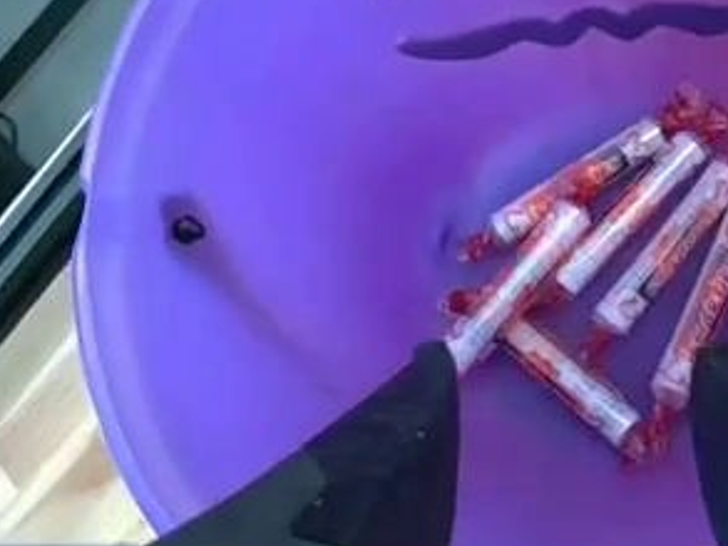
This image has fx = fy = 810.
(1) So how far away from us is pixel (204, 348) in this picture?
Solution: 7.3 inches.
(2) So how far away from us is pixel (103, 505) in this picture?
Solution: 12.5 inches.
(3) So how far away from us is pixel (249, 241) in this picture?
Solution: 8.0 inches.
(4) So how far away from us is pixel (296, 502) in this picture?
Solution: 2.7 inches.
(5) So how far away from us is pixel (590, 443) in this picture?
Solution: 9.4 inches.
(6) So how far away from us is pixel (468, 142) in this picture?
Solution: 10.1 inches.
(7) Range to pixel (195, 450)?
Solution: 6.5 inches.
